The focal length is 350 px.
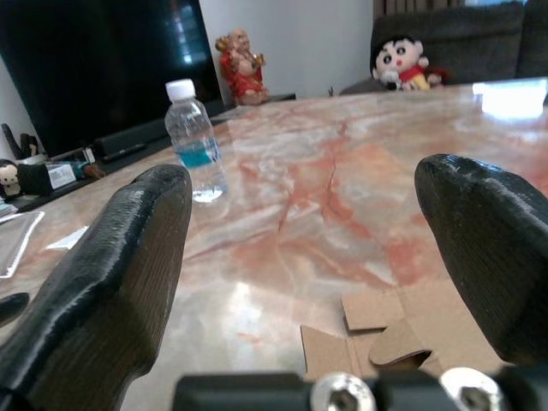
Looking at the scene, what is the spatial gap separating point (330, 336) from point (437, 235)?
0.390 ft

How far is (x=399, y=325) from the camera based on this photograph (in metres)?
0.188

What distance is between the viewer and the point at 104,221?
0.207 ft

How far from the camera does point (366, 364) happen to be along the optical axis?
0.174m

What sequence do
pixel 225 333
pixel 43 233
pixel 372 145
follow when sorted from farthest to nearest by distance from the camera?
pixel 372 145, pixel 43 233, pixel 225 333

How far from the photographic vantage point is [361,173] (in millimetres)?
412

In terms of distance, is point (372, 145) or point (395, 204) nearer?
point (395, 204)

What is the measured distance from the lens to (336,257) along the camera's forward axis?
0.271 meters

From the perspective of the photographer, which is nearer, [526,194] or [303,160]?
[526,194]

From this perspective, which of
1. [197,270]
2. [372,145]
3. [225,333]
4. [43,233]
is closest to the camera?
[225,333]

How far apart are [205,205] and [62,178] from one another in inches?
38.51

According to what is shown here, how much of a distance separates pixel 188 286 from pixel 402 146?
13.57 inches

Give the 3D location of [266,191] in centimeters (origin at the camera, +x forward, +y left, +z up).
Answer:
(41.6, 0.7, 1.2)

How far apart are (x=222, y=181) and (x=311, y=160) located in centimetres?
13.6

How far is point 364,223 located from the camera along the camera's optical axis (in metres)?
0.308

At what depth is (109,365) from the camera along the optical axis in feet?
0.202

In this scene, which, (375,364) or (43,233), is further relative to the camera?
(43,233)

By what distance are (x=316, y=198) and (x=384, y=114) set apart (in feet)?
1.187

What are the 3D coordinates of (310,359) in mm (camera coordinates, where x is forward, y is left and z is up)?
(172, -19, -78)

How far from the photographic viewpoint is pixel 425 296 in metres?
0.205

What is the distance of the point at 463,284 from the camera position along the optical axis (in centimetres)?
8.1

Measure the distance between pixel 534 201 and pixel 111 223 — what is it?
0.255ft

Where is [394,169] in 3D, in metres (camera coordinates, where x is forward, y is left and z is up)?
(0.406, -0.143, 0.037)
